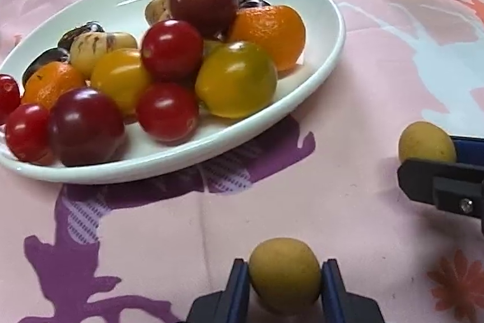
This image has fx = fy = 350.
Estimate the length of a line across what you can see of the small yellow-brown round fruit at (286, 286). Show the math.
Actual size ≈ 2.9 cm
Opposite edges: (277, 238), (293, 316)
Size in pixels = sqrt((293 - 277)^2 + (316 - 238)^2) = 80 px
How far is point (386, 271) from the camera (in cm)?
13.6
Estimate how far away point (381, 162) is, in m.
0.171
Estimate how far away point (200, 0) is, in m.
0.160
